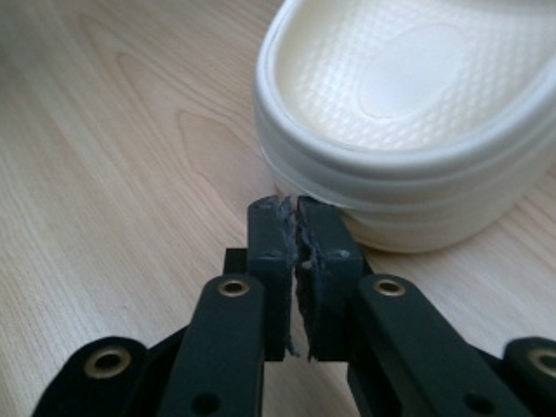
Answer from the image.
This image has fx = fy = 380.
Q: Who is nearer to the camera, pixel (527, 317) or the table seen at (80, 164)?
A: pixel (527, 317)
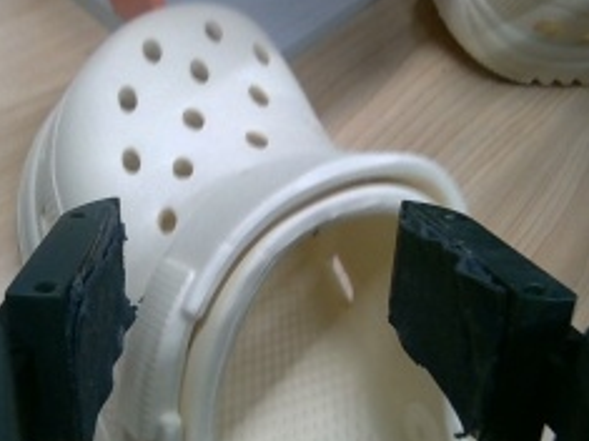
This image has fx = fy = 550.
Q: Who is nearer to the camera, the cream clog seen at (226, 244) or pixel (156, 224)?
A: the cream clog seen at (226, 244)
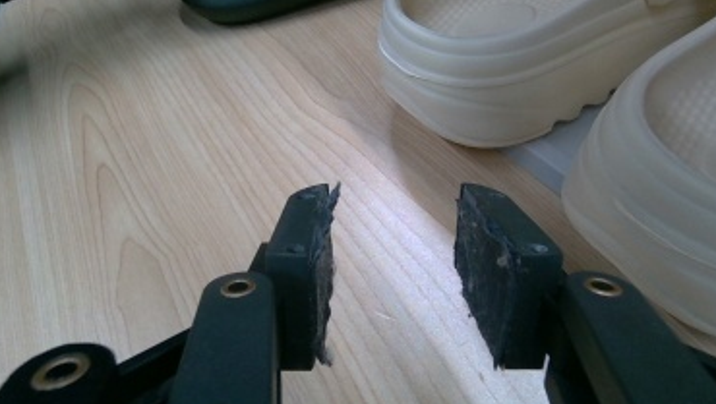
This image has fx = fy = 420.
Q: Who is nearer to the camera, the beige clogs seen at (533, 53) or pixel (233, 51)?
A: the beige clogs seen at (533, 53)
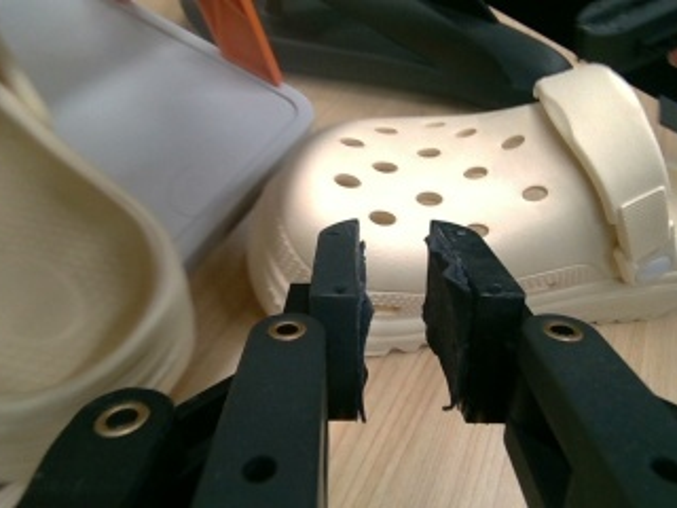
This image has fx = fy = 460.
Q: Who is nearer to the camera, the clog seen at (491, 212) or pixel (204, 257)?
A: the clog seen at (491, 212)
